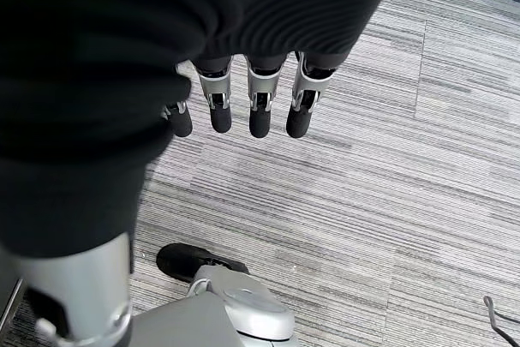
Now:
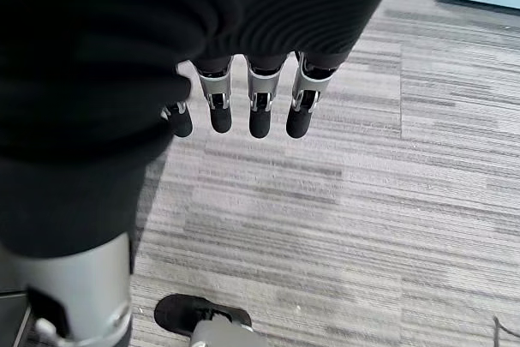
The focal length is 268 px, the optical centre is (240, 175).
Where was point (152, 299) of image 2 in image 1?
[155, 245]
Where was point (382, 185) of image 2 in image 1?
[389, 162]
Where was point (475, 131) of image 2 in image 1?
[486, 119]
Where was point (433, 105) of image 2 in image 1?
[450, 89]
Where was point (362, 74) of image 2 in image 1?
[384, 49]
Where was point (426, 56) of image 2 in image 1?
[449, 39]
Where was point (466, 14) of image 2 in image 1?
[493, 3]
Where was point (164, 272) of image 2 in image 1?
[168, 223]
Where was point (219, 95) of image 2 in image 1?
on the gripper
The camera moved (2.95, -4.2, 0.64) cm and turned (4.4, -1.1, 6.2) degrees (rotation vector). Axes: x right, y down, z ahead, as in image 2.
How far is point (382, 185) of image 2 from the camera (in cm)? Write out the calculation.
Match in image 1: (389, 162)
Lens distortion: small
Corrected for the turn = (389, 162) rotated by (-4.4, 1.1, -6.2) degrees = (394, 166)
Parallax in y = 166 − 185 = -19 px
Pixels from centre = 166 − 175 = -9 px
Depth = (focal length × move down − pixels from centre × move ahead) / parallax = (268 × (-4.2) − (-9) × 0.64) / (-19) = (-1125.6 − (-5.76)) / (-19) = -1119.84 / (-19) = 58.9 cm
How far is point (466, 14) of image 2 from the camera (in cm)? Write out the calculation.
Match in image 1: (493, 3)
Lens distortion: too large to triangulate
Depth ≈ 74.5 cm
